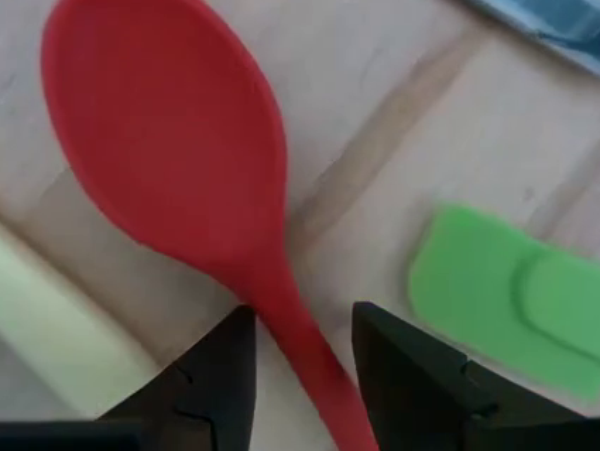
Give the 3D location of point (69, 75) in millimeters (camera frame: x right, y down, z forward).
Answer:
(-48, -31, 92)

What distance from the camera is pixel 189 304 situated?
10.8 cm

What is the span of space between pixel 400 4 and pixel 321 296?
72 millimetres

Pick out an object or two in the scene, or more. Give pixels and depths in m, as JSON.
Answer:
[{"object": "green spatula", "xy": [530, 299], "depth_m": 0.116}, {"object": "red spoon", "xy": [161, 136], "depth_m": 0.096}]

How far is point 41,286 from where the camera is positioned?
3.57 inches

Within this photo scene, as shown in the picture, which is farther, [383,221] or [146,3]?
[383,221]

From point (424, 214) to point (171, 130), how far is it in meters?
0.06

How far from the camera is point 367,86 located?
0.11 m

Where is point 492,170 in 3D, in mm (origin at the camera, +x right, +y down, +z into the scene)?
(48, -14, 119)

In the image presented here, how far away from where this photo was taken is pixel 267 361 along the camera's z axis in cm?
11.1

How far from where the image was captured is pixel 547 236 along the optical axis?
0.404 ft

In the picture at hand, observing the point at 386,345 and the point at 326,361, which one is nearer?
the point at 386,345

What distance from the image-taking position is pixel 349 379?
0.11 metres

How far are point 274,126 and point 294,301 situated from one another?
4.0cm

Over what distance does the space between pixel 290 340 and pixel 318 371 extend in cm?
1.0

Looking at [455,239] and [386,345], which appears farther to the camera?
[455,239]

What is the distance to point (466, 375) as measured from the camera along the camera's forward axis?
0.07m

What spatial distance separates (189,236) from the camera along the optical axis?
97mm
